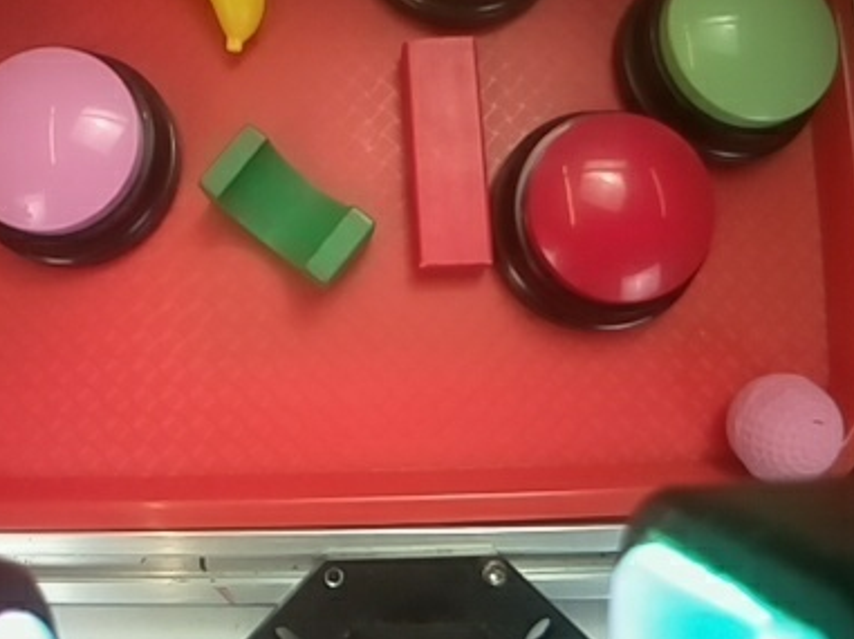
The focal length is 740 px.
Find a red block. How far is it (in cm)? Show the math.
Location: (449, 151)
Opposite edges: (440, 40), (455, 268)
Size in the image = √((455 - 440)² + (268 - 40)²) = 228 px
Physical size ≈ 9.0 cm
Distance = focal length × physical size / size in the image = 740 × 9.0 / 228 = 29.2 cm
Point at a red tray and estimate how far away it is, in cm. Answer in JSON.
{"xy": [339, 445], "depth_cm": 29.2}
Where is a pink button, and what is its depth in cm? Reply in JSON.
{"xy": [59, 146], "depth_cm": 26.5}
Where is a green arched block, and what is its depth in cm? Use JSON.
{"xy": [288, 202], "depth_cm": 28.2}
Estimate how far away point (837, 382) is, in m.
0.291
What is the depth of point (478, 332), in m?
0.294
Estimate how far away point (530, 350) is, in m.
0.294
